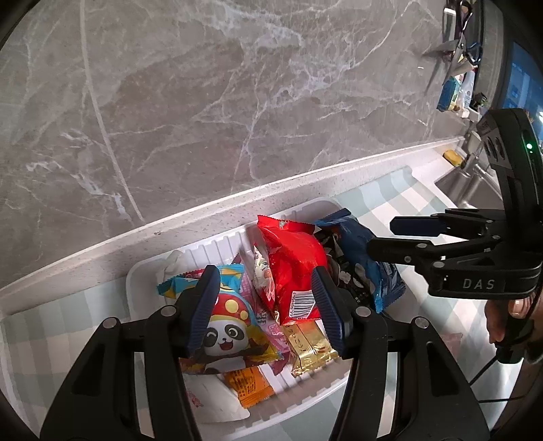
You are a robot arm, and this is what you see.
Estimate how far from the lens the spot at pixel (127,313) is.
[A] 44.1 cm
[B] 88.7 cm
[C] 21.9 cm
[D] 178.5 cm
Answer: C
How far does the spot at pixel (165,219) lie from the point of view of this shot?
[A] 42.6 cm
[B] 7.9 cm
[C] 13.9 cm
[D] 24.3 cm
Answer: D
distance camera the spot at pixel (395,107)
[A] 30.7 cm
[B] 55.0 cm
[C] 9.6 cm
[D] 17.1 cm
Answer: A
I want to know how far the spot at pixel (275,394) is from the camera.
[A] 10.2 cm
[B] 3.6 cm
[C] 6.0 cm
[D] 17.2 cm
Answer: D
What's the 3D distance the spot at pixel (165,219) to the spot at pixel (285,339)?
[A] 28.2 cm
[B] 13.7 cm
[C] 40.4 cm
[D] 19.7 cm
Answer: D
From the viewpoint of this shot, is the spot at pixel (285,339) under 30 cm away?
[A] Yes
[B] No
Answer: A
